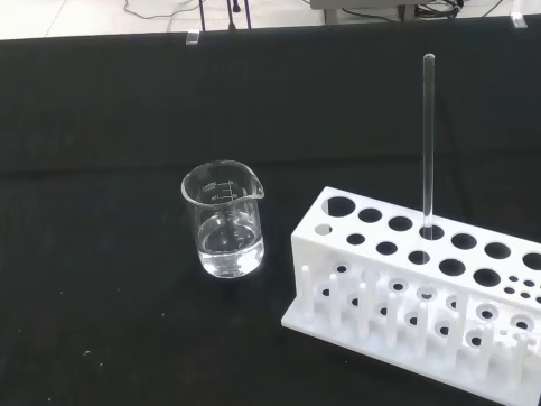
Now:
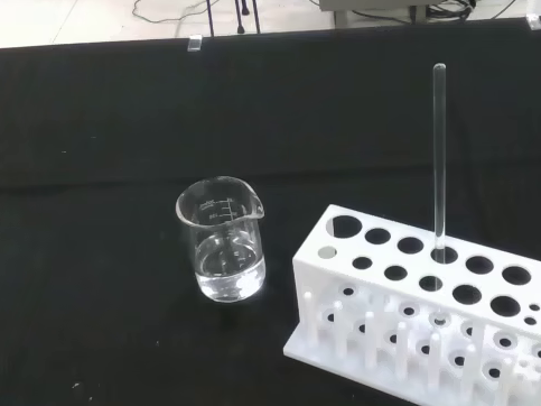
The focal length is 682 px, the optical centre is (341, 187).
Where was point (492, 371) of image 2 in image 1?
[474, 340]
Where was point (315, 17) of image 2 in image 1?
[305, 15]
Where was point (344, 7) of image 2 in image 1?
[334, 5]
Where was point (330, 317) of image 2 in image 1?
[326, 292]
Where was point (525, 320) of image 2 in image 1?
[505, 289]
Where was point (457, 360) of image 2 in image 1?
[442, 330]
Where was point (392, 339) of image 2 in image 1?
[383, 311]
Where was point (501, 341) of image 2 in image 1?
[483, 313]
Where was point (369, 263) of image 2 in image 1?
[362, 239]
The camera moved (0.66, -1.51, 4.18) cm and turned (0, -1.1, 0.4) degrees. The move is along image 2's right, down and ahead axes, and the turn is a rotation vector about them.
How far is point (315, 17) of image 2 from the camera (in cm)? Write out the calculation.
Match in image 1: (305, 15)
Lens distortion: small
With the camera's turn undone = (305, 15) rotated by (0, 1.1, -0.4) degrees = (317, 15)
Parallax in x = 317 - 315 = 2 px, too small to triangulate
Depth by eye ~ 265.5 cm
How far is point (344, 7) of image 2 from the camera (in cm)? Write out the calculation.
Match in image 1: (334, 5)
Lens distortion: small
With the camera's turn undone = (334, 5) rotated by (0, 1.1, -0.4) degrees = (346, 5)
Parallax in x = 346 - 344 = 2 px, too small to triangulate
Depth by eye ~ 244.1 cm
